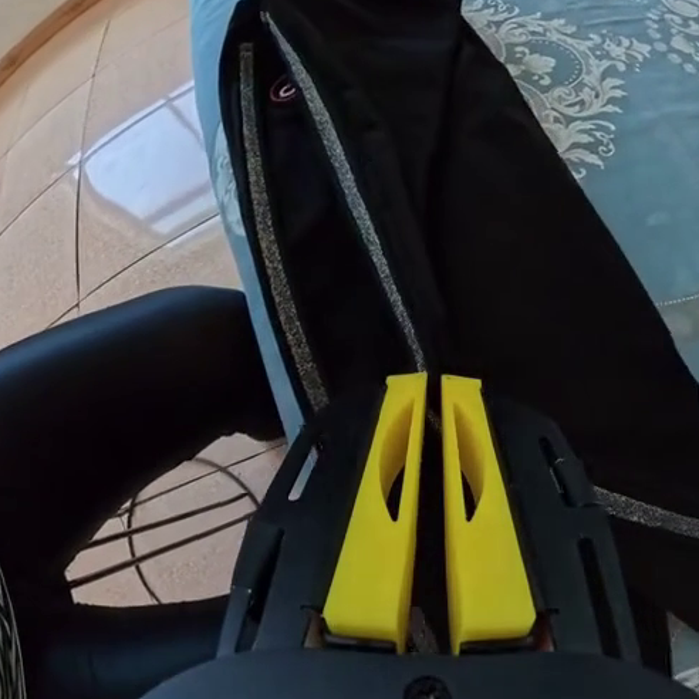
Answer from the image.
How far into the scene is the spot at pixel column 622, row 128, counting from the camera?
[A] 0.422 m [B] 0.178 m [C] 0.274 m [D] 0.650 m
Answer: C
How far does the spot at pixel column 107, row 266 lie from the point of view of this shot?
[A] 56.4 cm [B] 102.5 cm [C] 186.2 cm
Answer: B
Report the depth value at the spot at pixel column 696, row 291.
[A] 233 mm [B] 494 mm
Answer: A
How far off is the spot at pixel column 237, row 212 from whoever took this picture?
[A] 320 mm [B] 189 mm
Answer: A
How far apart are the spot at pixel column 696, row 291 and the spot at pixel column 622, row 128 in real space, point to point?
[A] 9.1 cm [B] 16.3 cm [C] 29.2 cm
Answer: B
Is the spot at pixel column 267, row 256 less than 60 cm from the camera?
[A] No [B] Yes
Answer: B
